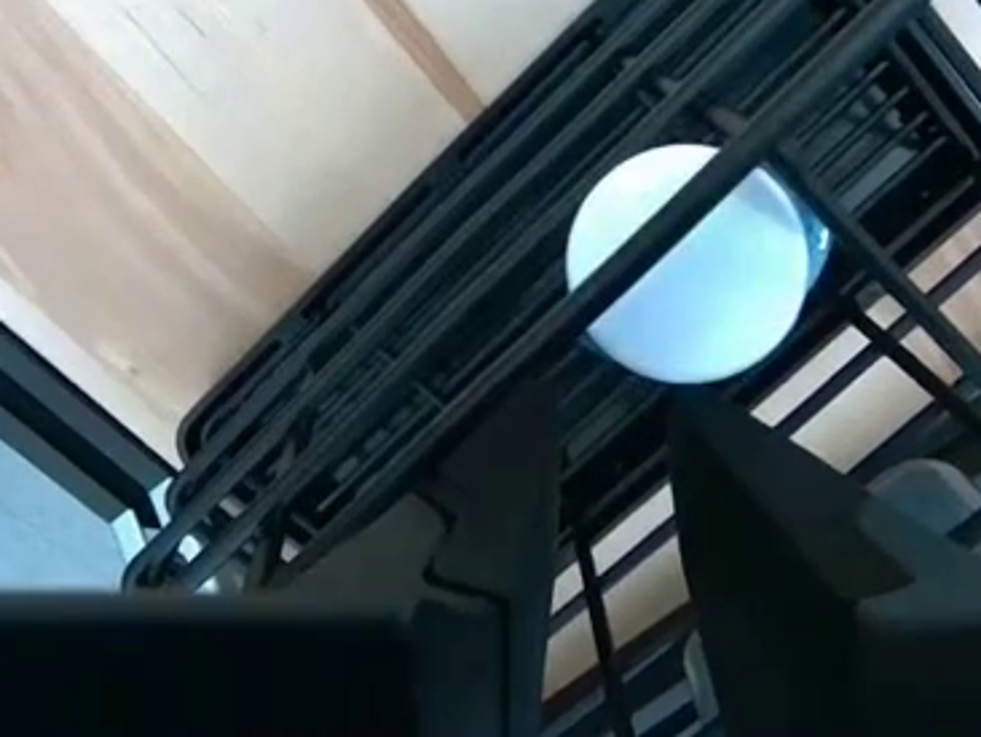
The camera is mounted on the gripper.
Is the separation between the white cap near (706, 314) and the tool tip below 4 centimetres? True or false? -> True.
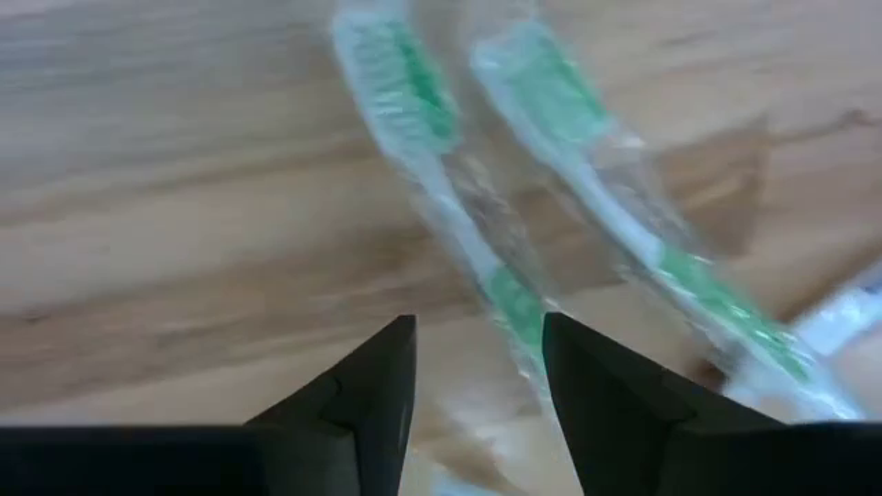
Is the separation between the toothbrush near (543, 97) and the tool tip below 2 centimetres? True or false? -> False.
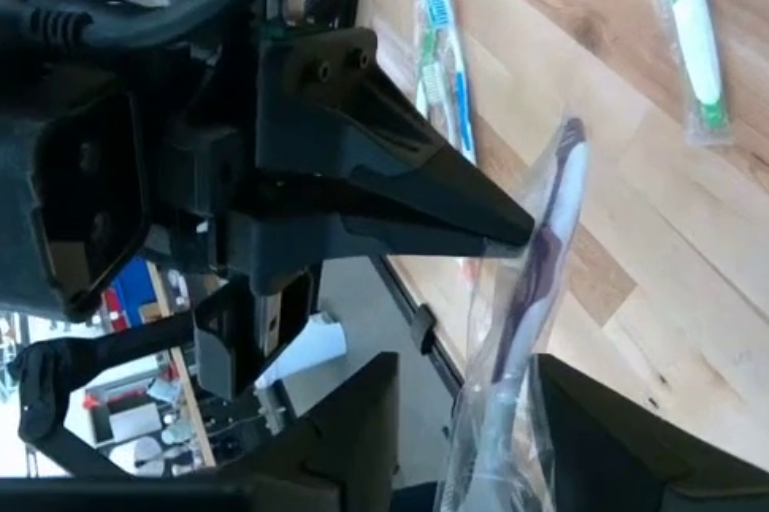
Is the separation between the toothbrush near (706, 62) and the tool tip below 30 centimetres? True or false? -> True.
